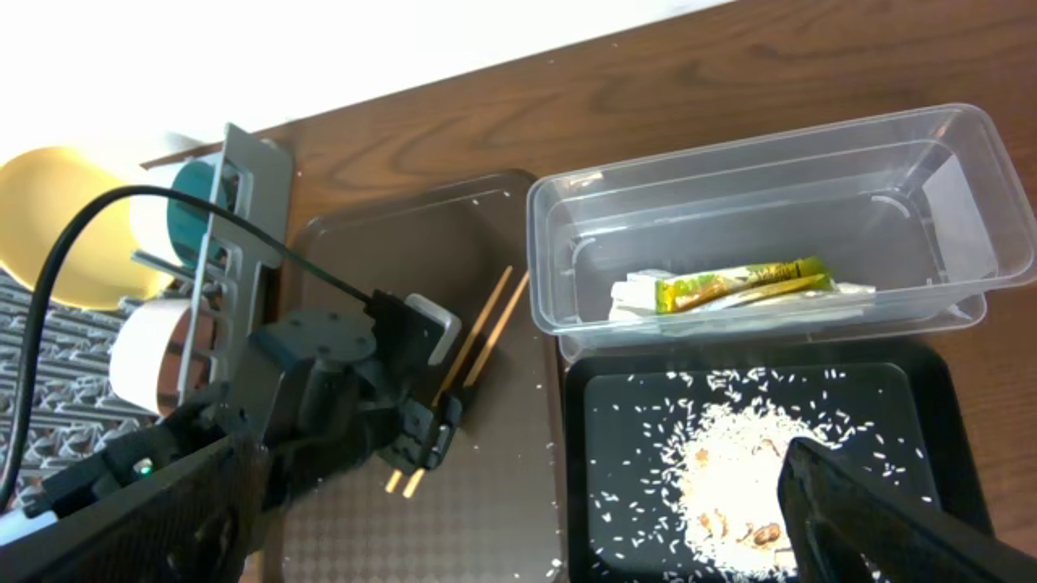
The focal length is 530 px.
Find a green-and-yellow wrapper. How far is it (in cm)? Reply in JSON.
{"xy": [686, 292], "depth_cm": 42.8}
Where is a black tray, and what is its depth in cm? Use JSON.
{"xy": [898, 365], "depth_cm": 39.4}
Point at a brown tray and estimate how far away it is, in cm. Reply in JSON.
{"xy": [430, 243], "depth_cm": 56.3}
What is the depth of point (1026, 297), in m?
0.387
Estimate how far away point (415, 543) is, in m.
0.461
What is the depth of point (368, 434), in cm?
36.2
